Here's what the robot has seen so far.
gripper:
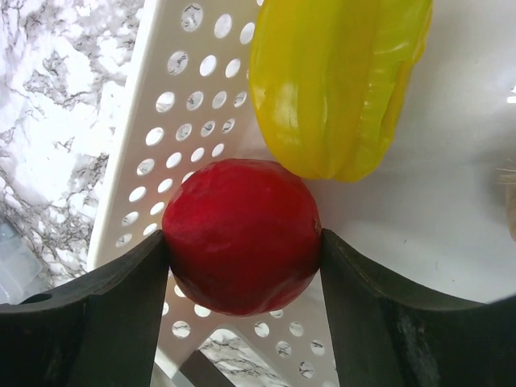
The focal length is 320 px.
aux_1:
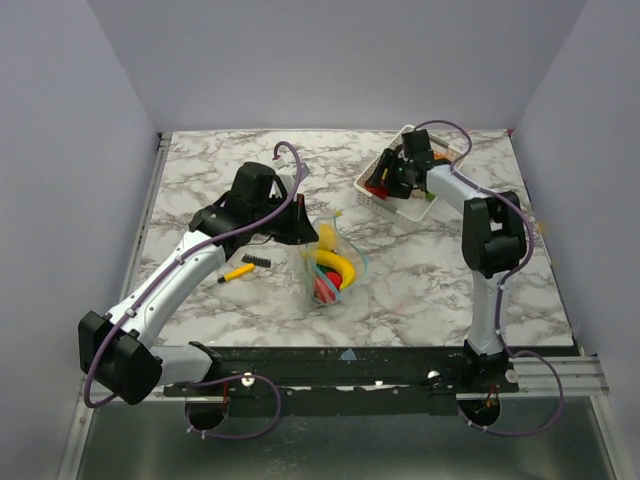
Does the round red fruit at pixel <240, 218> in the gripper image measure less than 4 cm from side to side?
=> no
